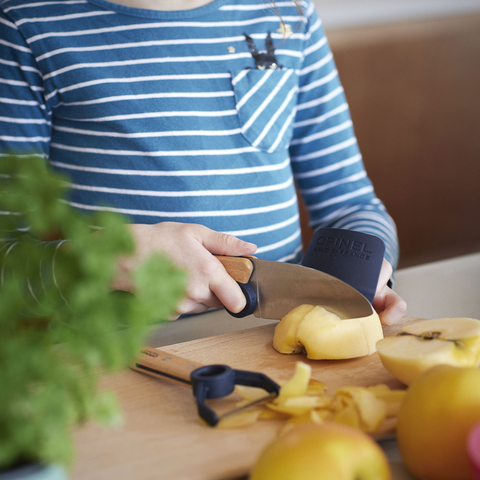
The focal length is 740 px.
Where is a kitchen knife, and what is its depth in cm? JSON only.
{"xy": [291, 288], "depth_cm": 53.8}
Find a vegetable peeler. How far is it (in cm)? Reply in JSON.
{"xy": [204, 379], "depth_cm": 44.3}
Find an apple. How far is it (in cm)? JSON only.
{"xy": [326, 333], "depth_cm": 49.6}
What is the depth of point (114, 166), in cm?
66.3
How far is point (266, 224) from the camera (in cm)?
70.7
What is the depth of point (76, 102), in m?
0.651
